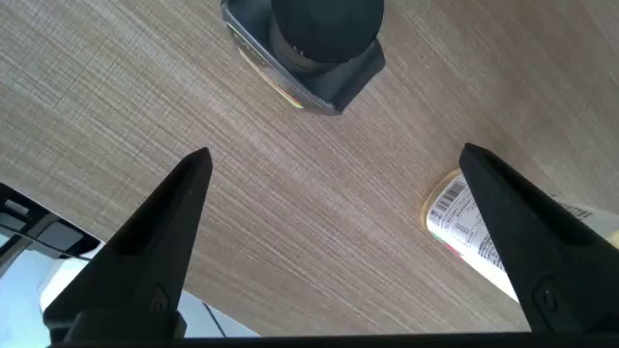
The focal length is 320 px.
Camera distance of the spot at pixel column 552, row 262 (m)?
Roughly 0.076 meters.
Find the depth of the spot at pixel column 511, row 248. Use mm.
Roughly 94 millimeters.
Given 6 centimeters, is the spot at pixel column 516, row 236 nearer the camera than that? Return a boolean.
False
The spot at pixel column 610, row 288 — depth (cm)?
Roughly 6.4 centimeters.
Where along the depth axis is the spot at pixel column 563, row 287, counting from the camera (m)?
Roughly 0.073 meters.
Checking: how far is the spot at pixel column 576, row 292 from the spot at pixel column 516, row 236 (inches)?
Roughly 0.9 inches.
